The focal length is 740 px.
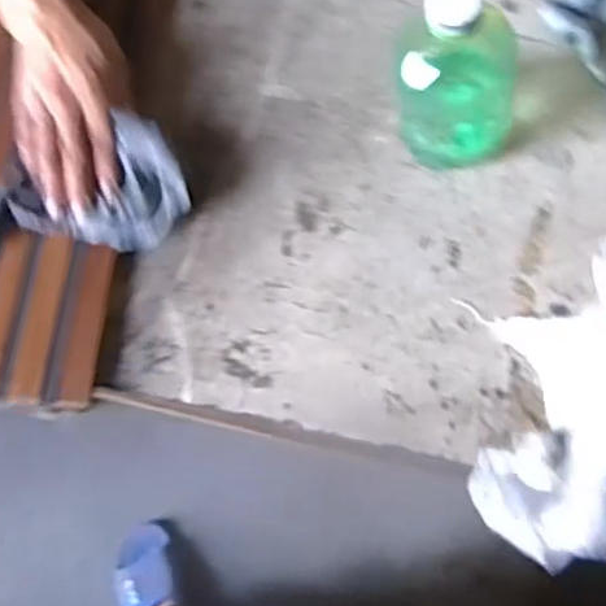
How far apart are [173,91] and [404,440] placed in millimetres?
334

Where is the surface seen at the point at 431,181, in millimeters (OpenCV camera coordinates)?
(105, -100, 590)

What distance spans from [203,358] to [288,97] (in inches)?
8.98

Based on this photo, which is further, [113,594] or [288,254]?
[113,594]

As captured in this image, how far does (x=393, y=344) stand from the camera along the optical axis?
56.4 centimetres

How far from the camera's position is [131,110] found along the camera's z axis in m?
0.583

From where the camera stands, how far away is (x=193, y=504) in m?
1.343

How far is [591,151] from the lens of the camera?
0.593 m

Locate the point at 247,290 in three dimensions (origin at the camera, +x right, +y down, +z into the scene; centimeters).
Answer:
(-4.3, -1.2, 57.9)

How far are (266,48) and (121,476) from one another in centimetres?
93.4

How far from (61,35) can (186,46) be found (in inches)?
4.18

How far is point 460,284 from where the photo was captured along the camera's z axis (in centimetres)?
57.3

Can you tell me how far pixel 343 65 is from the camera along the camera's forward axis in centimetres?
62.1

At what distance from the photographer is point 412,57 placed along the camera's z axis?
1.519 ft

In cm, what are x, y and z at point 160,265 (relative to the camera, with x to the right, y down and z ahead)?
(-11.0, -3.1, 58.1)

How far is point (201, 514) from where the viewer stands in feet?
4.412

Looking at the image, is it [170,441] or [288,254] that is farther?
[170,441]

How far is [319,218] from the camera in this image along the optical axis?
58.8 cm

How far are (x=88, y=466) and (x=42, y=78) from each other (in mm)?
937

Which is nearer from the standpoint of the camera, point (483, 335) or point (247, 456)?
point (483, 335)
